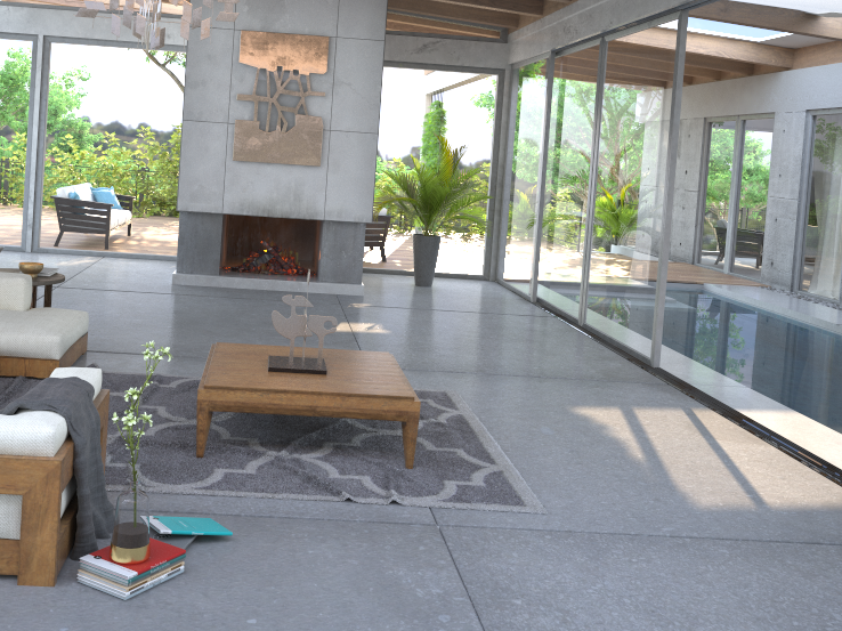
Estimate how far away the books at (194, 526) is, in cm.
380.5
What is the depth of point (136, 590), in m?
3.402
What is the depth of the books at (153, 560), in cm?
341.6
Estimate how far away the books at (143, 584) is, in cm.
340.7
